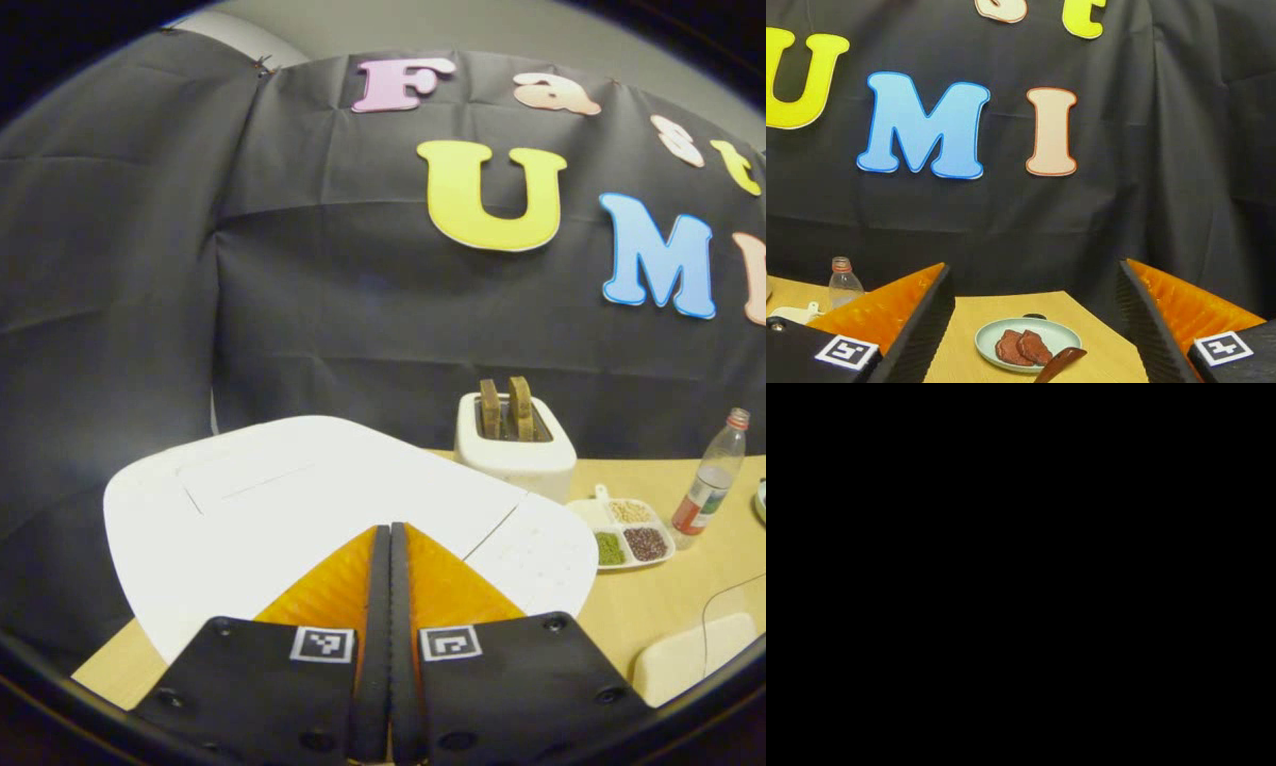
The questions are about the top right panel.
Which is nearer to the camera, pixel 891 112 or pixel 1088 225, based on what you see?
pixel 891 112

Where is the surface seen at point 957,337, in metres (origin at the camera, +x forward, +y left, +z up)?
(0.632, 0.130, -0.351)

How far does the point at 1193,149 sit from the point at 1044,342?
761 millimetres

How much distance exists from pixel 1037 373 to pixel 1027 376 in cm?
2.1

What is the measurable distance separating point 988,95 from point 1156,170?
0.595 meters

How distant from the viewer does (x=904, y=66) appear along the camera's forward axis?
84.1cm

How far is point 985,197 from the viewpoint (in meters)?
0.967

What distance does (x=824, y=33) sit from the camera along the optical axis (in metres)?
0.718

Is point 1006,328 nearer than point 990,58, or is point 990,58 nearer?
point 1006,328

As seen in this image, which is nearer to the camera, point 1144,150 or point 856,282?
point 856,282

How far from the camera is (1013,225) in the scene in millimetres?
993

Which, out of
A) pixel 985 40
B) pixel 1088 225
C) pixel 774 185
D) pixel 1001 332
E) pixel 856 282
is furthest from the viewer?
pixel 1088 225

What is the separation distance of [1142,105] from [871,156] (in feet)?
2.928

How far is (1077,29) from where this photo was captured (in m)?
1.025

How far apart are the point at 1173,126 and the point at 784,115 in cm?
117.4

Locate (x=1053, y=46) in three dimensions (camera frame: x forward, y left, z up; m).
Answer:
(1.000, -0.104, 0.529)

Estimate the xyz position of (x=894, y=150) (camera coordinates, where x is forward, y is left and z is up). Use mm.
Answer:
(869, 345, 115)

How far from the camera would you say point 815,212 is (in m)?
0.807

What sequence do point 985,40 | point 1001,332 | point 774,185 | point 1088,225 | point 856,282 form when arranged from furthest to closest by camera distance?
point 1088,225 → point 985,40 → point 774,185 → point 1001,332 → point 856,282

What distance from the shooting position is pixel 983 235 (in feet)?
3.186

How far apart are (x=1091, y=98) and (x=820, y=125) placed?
2.744ft

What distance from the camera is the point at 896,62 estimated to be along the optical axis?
2.723 ft

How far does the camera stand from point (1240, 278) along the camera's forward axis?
769 millimetres
